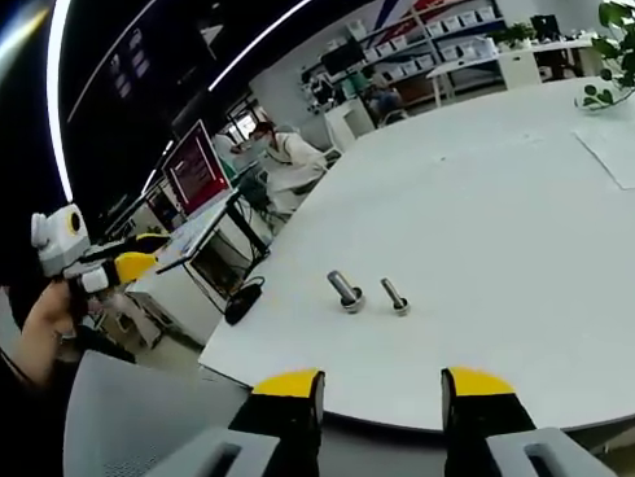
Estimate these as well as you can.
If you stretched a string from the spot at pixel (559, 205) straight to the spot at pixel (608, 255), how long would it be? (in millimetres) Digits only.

127

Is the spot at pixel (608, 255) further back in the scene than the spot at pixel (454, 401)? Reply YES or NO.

YES

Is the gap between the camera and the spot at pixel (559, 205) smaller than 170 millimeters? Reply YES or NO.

NO

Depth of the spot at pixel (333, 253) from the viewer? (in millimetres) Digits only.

551

